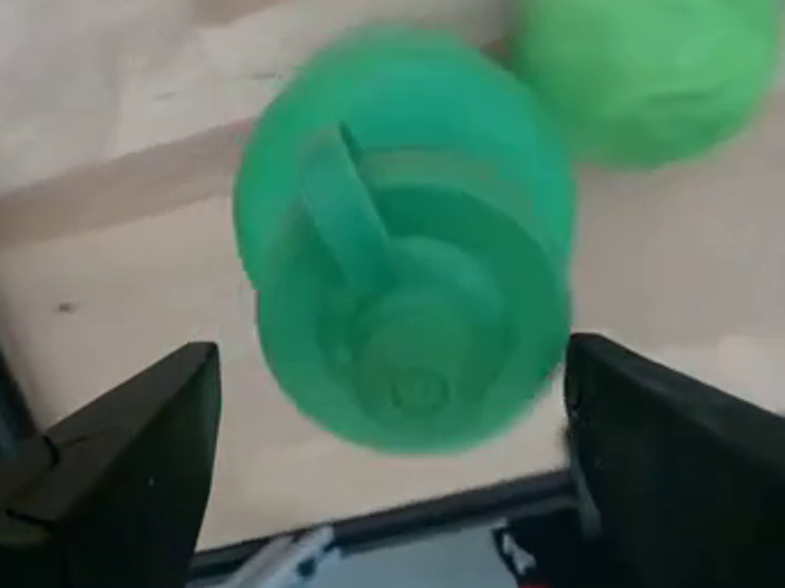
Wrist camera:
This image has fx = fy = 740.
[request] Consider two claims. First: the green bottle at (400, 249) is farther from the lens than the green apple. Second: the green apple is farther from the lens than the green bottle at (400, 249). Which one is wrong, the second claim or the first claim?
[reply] the first claim
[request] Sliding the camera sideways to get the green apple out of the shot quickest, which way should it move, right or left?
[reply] left
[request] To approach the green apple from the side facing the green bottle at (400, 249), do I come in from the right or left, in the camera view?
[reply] left
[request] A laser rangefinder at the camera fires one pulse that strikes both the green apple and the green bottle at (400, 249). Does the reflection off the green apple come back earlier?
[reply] no
